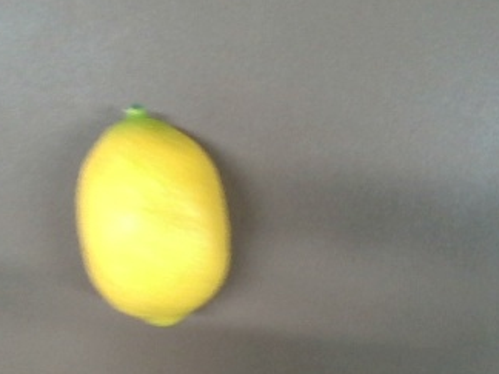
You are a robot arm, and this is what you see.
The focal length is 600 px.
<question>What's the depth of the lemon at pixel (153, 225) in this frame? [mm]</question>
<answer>226 mm</answer>
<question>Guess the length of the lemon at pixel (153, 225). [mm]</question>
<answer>101 mm</answer>
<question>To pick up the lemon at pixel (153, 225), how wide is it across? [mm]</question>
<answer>61 mm</answer>
